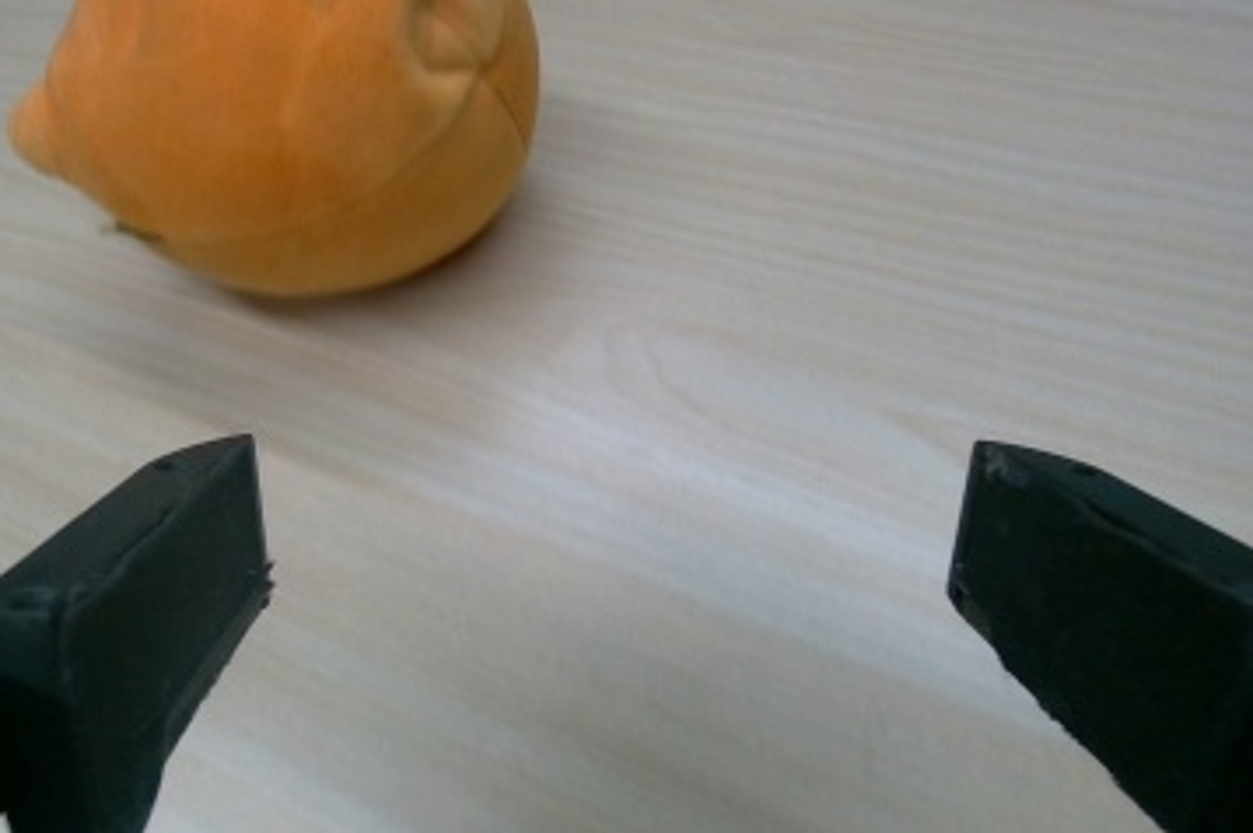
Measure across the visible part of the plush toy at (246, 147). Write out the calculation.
Physical span ≈ 14.2 cm
Edge pixels: (15, 147), (530, 147)
Span in the image = 530 − 15 = 515 px
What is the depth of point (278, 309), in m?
0.25
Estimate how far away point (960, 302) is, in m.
0.23
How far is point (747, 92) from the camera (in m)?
0.28
